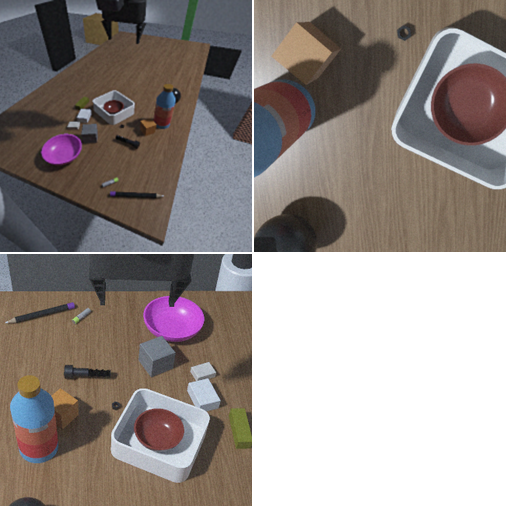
Operator: Along the viewing direction, how far away is the bowl at (472, 104) (centimeters)?
Robot: 36.2 cm
Operator: Camera-to-spot at (334, 111) range (centimeters)?
Robot: 38.9 cm
Operator: Does the spot at (340, 177) or the cube at (306, 52) sit farther from the camera?
Robot: the spot at (340, 177)
Operator: farther from camera: the spot at (437, 197) or the spot at (464, 40)?
Robot: the spot at (437, 197)
Operator: How distant is the spot at (464, 40) from the nut at (399, 33) (centimeters)?
Robot: 6.3 cm
